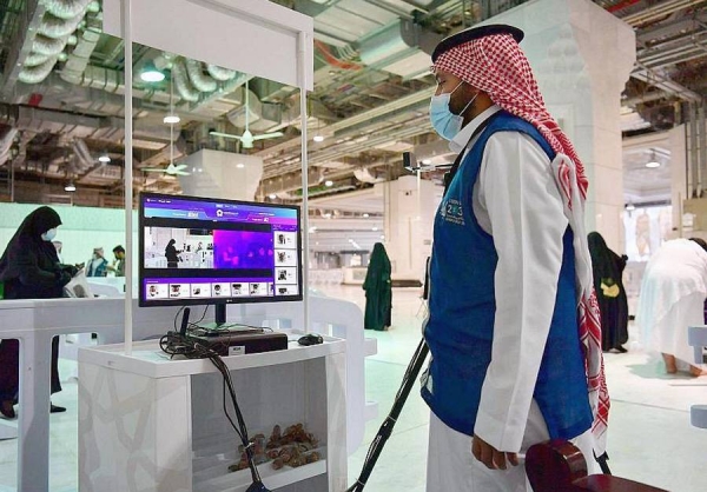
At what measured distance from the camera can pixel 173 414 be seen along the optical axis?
4.61 feet

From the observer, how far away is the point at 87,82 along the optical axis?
26.8 ft

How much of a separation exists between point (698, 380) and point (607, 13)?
364 centimetres

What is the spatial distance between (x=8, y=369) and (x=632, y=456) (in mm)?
3649

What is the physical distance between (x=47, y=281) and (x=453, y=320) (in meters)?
2.95

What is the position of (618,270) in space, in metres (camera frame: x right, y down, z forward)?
(2.76, 0.25, 5.97)

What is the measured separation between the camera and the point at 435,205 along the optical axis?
1814 centimetres

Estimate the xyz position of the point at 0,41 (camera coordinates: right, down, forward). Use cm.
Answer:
(-453, -262, 735)

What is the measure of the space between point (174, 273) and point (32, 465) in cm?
94

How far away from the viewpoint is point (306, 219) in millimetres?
2023

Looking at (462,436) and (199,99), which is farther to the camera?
(199,99)

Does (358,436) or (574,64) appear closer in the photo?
(358,436)

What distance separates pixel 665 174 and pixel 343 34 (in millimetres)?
14054

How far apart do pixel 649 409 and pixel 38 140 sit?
13.1m

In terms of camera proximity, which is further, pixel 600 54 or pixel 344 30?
pixel 344 30

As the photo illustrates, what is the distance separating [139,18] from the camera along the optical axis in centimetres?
169

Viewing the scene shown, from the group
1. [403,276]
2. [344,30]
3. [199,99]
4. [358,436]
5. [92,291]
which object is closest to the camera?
[358,436]

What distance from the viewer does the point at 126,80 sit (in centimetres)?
165

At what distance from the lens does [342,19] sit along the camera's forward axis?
21.4 feet

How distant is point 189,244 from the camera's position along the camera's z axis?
1.68m

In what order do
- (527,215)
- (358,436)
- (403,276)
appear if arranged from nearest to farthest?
(527,215), (358,436), (403,276)

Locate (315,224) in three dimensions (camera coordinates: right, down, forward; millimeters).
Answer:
(-1813, -1032, 27094)

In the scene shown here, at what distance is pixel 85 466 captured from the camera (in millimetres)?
1635
